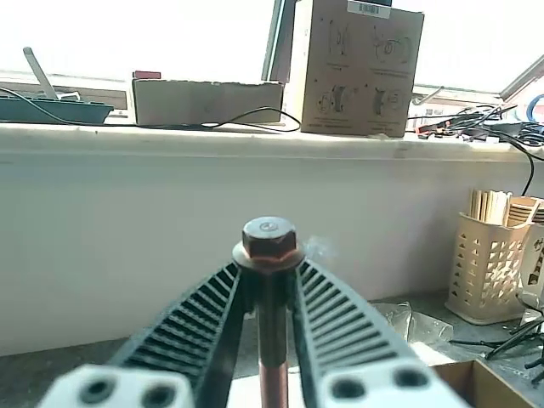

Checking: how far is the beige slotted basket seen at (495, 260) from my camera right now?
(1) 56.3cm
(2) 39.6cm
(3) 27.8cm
(1)

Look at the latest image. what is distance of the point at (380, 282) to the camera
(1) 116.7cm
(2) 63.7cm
(2)

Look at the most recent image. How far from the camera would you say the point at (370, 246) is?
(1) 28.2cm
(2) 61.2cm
(2)

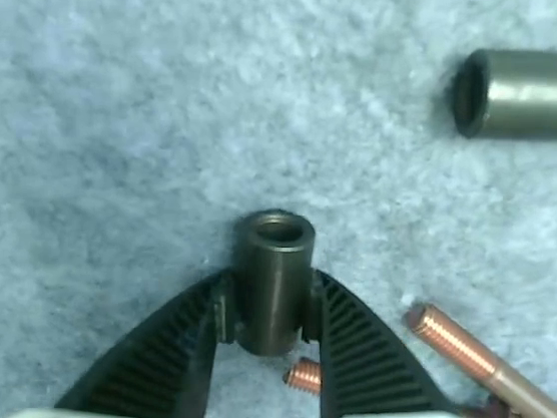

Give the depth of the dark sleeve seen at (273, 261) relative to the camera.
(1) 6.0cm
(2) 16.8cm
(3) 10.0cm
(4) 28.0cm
(3)

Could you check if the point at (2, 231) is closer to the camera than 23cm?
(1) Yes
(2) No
(1)

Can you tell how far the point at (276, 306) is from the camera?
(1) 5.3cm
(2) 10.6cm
(2)

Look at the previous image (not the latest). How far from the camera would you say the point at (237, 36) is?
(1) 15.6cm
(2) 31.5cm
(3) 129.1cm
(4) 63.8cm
(4)

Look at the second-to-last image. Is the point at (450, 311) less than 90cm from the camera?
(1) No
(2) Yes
(2)

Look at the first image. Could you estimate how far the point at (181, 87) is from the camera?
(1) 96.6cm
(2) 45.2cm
(2)

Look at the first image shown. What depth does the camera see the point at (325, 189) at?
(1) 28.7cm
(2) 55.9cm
(2)

